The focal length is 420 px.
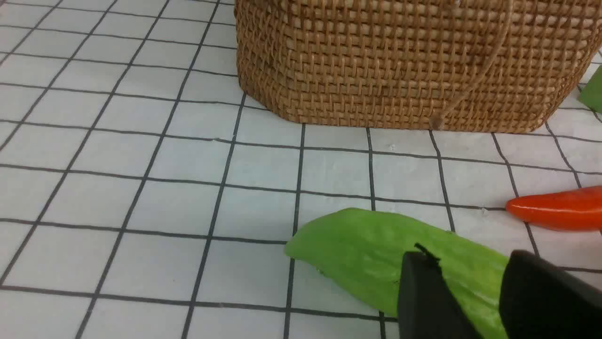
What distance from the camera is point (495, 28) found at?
265 mm

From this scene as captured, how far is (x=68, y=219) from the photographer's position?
24.7cm

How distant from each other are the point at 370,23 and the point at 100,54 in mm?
234

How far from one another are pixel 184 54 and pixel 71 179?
15.3 centimetres

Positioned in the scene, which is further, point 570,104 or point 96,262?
point 570,104

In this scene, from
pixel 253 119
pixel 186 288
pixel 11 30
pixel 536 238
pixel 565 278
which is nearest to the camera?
pixel 565 278

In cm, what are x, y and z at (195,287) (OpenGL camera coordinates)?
(-5.8, -5.9, -22.5)

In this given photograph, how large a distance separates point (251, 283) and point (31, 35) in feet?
1.024

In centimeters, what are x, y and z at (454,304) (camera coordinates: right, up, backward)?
(3.0, -2.6, -8.5)

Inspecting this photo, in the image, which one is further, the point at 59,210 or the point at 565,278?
the point at 59,210

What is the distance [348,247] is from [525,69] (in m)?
0.185

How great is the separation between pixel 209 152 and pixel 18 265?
12.5cm

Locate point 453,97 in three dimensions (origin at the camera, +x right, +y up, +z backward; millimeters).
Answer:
(106, 55, -304)

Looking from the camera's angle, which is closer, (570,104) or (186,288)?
(186,288)

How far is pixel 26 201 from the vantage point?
253mm

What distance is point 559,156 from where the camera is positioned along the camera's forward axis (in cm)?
31.7

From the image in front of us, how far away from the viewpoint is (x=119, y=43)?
37.3 cm

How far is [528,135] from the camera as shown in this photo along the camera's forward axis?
0.331 meters

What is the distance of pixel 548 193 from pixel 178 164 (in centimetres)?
24.4

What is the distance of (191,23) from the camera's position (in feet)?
1.323

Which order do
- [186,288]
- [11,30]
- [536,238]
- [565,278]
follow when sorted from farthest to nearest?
[11,30] > [536,238] > [186,288] > [565,278]

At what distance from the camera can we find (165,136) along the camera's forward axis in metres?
0.299

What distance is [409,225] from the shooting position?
0.214 m
